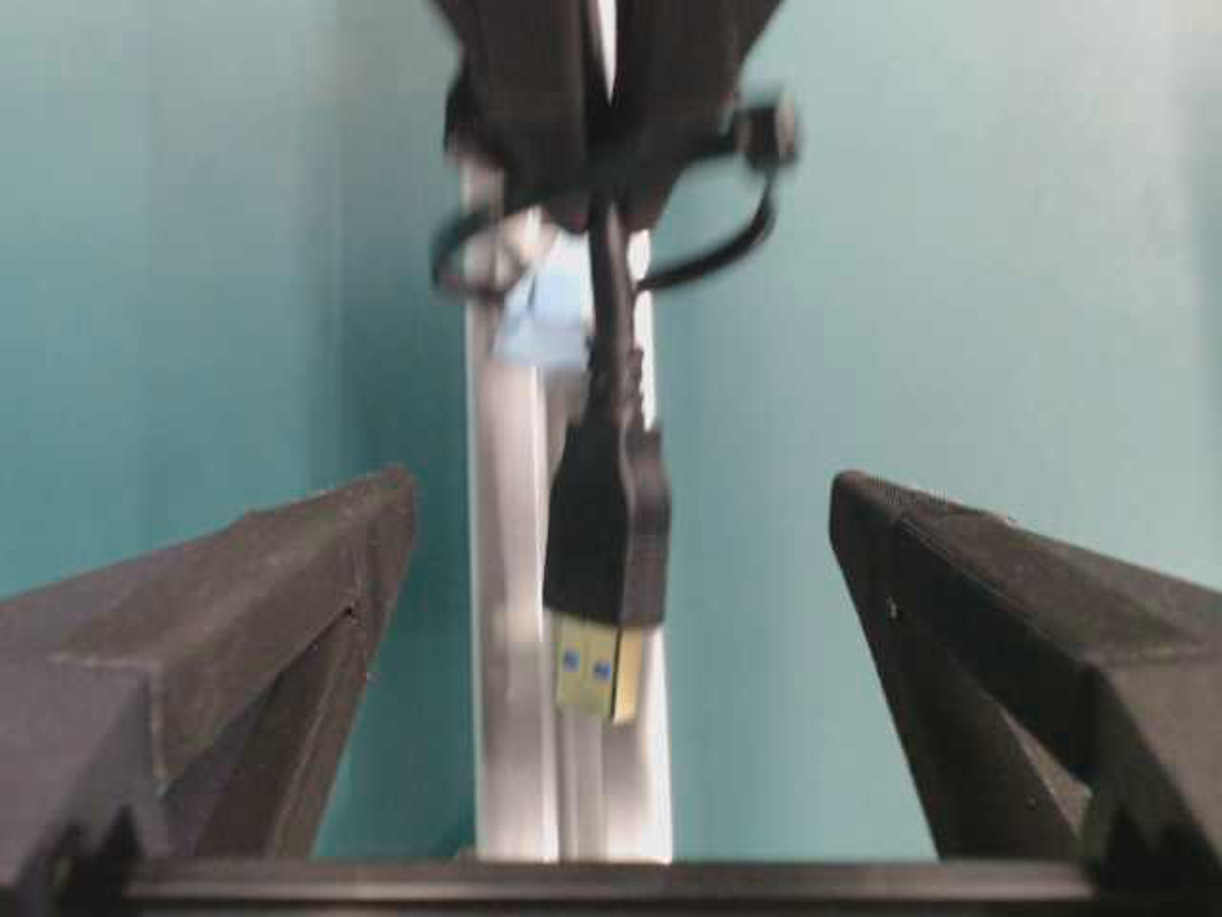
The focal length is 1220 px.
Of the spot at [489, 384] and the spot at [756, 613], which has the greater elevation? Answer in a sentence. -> The spot at [489, 384] is higher.
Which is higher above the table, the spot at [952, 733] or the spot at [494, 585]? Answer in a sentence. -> It's the spot at [952, 733].
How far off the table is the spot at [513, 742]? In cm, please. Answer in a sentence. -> It's 2.4 cm up.
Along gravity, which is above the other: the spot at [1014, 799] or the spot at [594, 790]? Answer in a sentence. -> It's the spot at [1014, 799].
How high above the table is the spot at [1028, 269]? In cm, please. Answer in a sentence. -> It's 0.0 cm up.
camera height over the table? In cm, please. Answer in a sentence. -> The camera is at 21.7 cm.
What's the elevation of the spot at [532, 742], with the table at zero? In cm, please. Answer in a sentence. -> It's 2.5 cm up.
